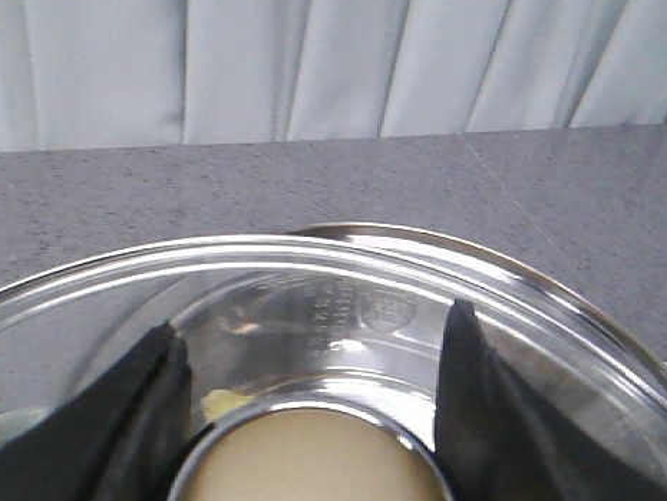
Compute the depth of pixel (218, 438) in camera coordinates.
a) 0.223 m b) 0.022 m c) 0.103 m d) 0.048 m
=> c
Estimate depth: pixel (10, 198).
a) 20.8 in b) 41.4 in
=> a
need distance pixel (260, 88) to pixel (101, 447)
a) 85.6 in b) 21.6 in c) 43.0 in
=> b
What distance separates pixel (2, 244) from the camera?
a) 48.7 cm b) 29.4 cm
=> a
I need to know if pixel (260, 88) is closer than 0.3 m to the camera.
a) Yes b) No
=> b
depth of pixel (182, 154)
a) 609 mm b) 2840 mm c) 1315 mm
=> a
